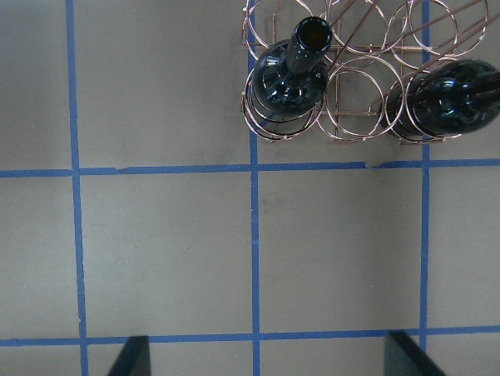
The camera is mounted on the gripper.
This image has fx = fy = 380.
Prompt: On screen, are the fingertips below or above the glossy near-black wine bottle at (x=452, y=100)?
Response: Below

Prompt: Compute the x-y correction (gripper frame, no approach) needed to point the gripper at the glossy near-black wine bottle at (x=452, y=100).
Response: Right 19.1 centimeters; up 13.3 centimeters

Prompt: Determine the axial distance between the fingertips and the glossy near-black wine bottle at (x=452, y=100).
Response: 21.1 centimeters

